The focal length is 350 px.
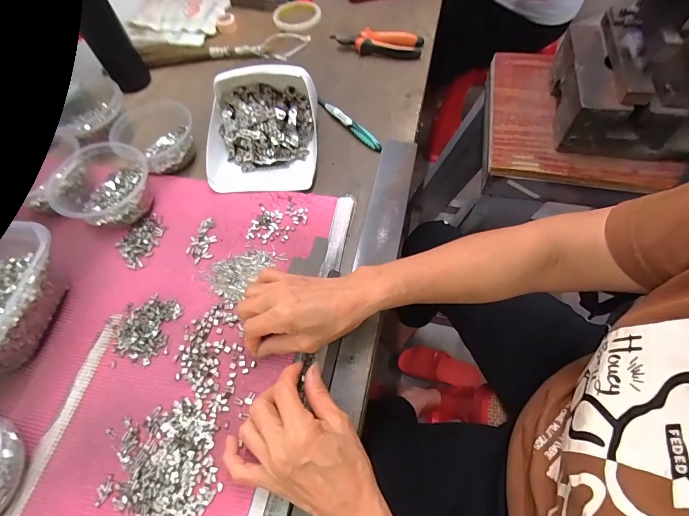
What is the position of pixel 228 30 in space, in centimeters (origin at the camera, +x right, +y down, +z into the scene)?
(-23.5, -45.8, 70.5)

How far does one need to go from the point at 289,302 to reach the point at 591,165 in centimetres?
49.5

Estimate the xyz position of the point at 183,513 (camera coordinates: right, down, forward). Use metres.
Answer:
(-0.140, 0.222, 0.304)

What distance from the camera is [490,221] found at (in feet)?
2.094

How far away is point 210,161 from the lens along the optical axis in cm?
49.8

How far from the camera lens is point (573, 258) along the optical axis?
1.114 feet

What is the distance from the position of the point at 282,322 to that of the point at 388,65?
52.2 cm

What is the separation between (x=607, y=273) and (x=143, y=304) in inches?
19.04

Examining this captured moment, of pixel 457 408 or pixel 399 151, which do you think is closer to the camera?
pixel 399 151

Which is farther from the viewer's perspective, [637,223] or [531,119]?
[531,119]

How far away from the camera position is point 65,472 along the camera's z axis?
32.8 cm

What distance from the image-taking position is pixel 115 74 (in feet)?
1.971

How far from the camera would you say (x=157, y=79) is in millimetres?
650

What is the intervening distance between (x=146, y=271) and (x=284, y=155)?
0.238 meters

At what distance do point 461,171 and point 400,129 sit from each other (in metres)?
0.474

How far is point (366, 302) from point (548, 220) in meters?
0.205

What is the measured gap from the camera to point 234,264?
0.425 m

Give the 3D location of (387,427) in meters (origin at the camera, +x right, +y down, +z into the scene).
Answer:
(0.068, 0.271, 0.563)

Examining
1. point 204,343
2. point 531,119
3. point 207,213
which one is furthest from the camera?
point 531,119

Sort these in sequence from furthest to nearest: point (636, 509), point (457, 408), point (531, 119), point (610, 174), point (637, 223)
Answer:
point (457, 408) > point (531, 119) > point (610, 174) > point (637, 223) > point (636, 509)

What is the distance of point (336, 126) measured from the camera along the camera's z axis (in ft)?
1.812

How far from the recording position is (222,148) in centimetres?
51.4

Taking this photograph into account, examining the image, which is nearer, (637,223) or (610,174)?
(637,223)
